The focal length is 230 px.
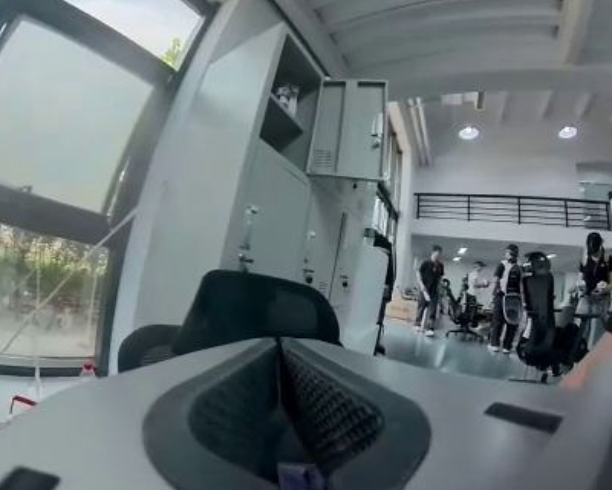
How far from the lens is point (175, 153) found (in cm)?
75.4

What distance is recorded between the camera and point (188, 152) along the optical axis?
0.690 metres

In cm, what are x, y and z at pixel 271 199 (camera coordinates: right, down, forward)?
(-9.4, -12.5, 62.7)

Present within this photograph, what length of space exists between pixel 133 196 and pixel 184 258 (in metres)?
0.609

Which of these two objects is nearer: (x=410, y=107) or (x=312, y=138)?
(x=312, y=138)

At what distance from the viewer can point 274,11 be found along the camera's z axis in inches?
44.64

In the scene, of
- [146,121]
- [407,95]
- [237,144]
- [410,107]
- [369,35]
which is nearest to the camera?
[237,144]

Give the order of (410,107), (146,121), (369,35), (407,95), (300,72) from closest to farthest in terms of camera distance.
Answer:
(300,72) → (146,121) → (369,35) → (407,95) → (410,107)

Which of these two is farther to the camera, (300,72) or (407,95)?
(407,95)

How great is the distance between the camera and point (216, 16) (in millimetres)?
994

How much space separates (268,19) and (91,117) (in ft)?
4.042

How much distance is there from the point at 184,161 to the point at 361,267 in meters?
1.089

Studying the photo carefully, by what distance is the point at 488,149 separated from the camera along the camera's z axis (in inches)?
198.12

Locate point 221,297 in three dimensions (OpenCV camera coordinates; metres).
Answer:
(-0.167, 0.107, 0.438)

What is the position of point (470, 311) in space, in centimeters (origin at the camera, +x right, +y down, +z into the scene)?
(306.9, 126.7, 387.8)

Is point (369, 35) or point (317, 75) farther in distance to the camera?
point (369, 35)

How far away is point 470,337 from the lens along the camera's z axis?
12.499ft

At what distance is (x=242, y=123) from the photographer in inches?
21.84

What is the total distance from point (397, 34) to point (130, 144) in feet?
6.992

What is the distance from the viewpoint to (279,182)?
64.9 cm

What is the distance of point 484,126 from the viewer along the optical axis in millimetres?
5046

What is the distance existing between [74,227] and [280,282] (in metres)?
0.926

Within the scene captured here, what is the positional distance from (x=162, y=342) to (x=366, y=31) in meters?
2.371
